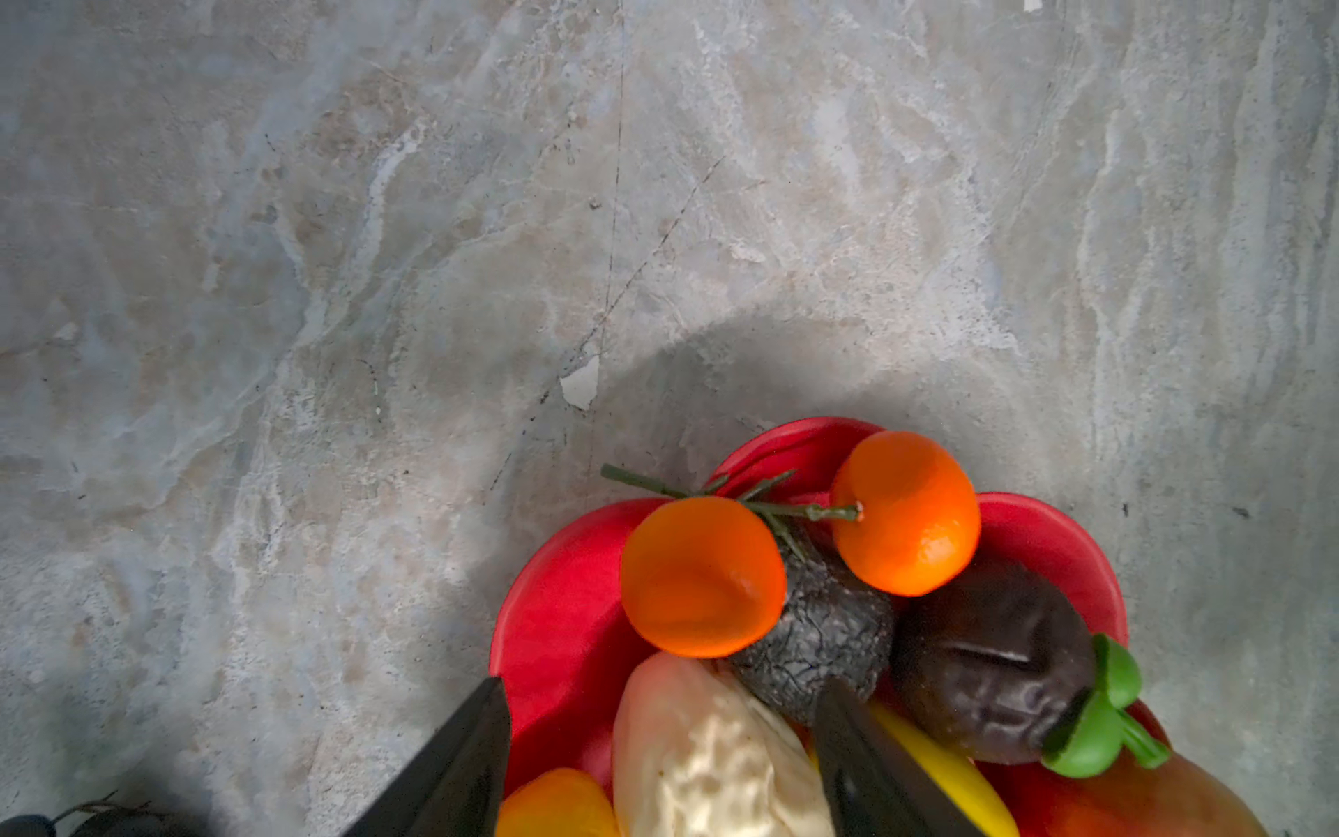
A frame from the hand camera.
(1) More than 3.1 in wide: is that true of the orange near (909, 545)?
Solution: No
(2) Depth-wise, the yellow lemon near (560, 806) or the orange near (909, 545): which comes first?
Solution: orange
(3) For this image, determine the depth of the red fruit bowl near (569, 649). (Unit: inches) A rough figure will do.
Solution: 6
